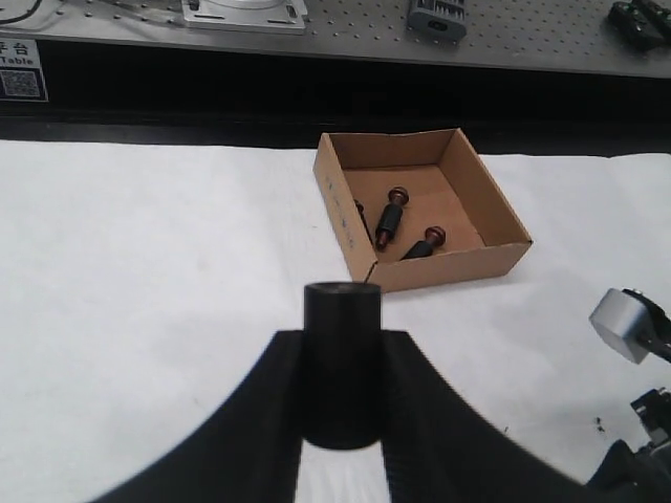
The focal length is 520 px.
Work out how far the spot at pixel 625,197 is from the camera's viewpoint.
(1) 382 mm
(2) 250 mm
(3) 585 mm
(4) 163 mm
3
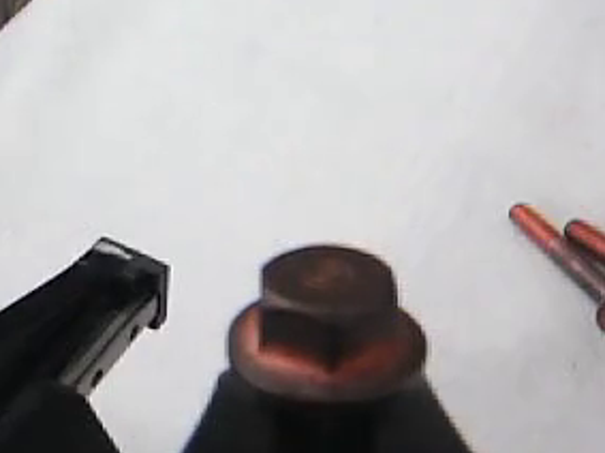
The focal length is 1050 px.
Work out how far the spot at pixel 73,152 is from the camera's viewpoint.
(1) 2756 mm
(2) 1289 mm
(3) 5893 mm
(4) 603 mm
4
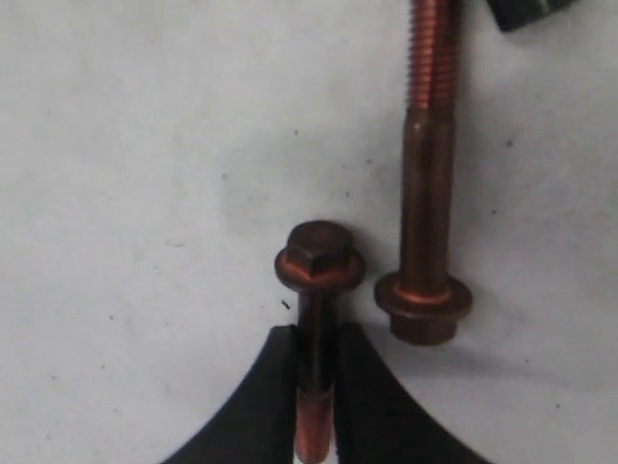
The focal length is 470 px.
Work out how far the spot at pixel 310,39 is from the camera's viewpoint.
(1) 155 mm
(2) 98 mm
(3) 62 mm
2
